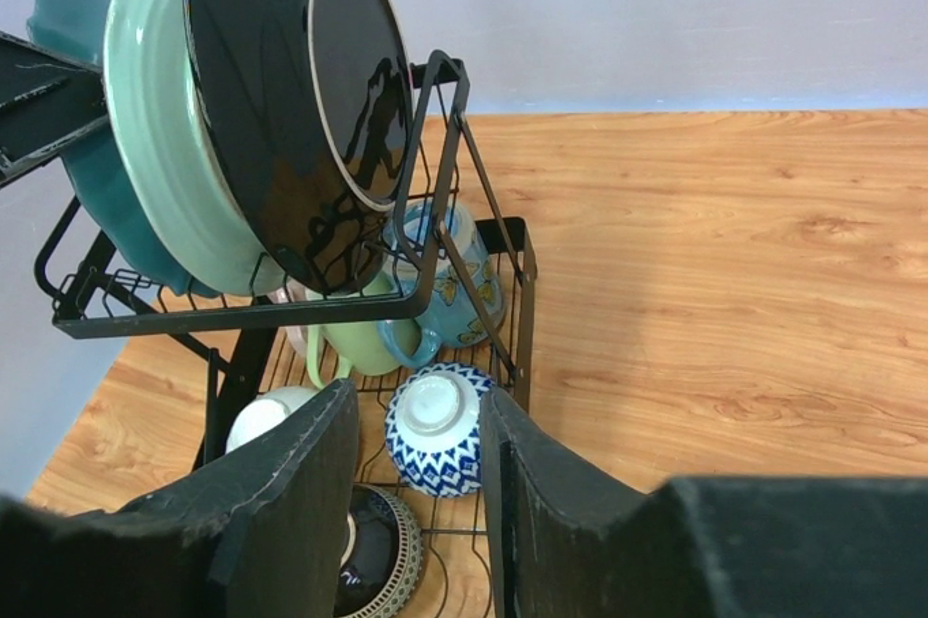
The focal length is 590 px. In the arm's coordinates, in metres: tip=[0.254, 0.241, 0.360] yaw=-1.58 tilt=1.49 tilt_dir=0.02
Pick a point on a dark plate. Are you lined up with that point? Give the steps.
Dark plate: pixel (299, 60)
Where the gripper would land, going straight down: (592, 606)
Offset right in the picture: about -0.052 m
Offset up in the picture: about 0.162 m
Picture right, in the arm's axes = (cos(yaw), sin(yaw)) = (cos(-1.58), sin(-1.58)) = (-0.009, -1.000)
Picture up, in the arm's axes = (-sin(yaw), cos(yaw)) = (1.000, -0.009)
Move = offset right * picture right + offset up * picture up = -0.052 * (-0.009, -1.000) + 0.162 * (1.000, -0.009) = (0.162, 0.051) m
Target = tip + move = (0.254, 0.241) + (0.162, 0.051) = (0.416, 0.292) m
Length of the move = sqrt(0.162^2 + 0.051^2) = 0.170 m
Lined up (within 0.02 m)? 0.170 >= 0.02, so no
